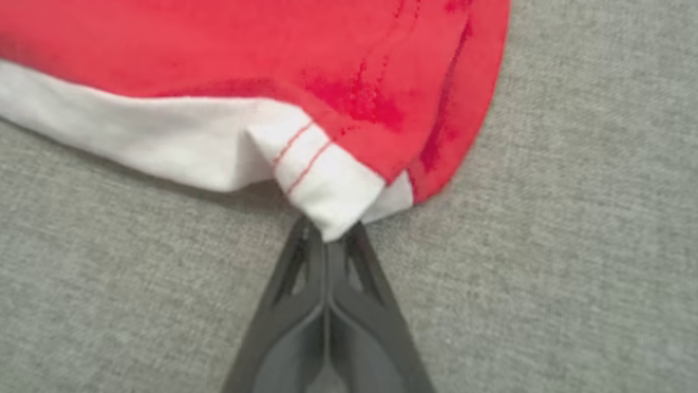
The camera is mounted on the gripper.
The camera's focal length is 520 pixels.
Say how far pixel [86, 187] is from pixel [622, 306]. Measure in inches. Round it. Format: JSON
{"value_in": 4}

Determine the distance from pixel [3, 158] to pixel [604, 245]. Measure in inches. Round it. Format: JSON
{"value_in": 5}

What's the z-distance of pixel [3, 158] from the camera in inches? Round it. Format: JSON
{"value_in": 5}

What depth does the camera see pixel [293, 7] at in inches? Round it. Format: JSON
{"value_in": 5}

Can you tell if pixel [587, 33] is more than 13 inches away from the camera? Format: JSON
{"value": false}

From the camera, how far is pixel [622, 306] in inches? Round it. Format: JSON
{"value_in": 4}

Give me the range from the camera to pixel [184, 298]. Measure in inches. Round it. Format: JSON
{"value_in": 4}

